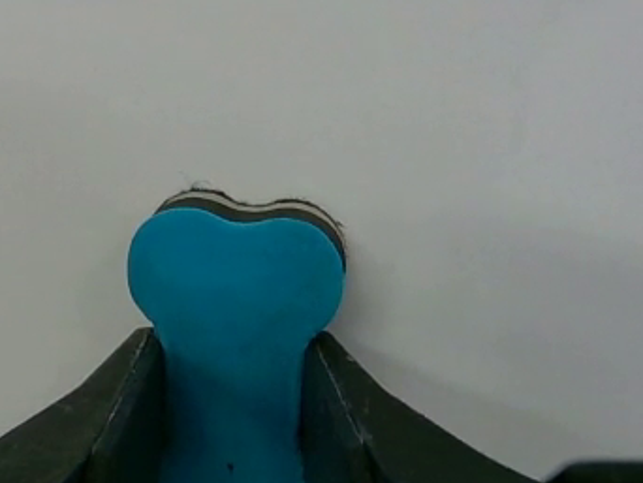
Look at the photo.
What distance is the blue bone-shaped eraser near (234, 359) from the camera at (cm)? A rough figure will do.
Maybe 13 cm.
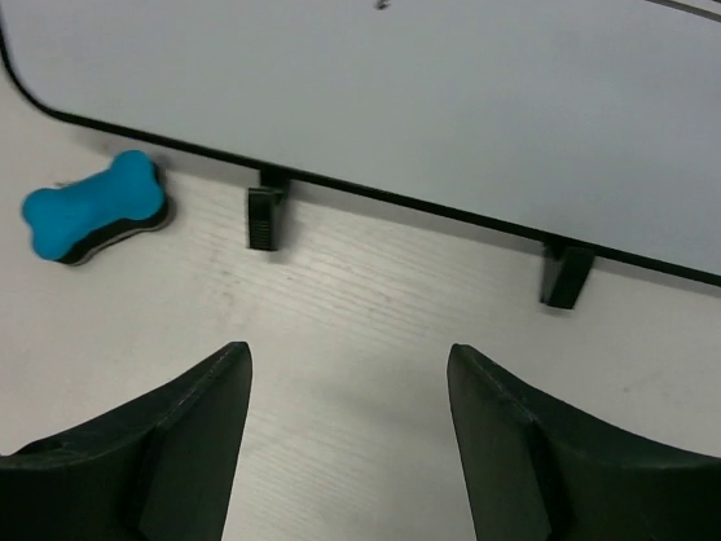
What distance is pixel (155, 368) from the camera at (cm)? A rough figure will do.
Maybe 26 cm.
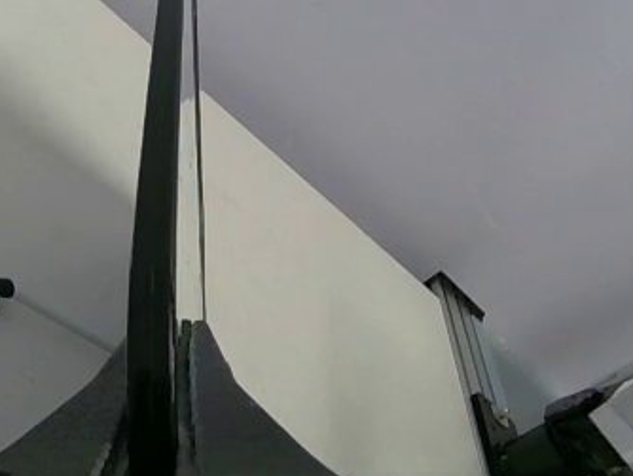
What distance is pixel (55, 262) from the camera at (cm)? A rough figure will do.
Maybe 45 cm.
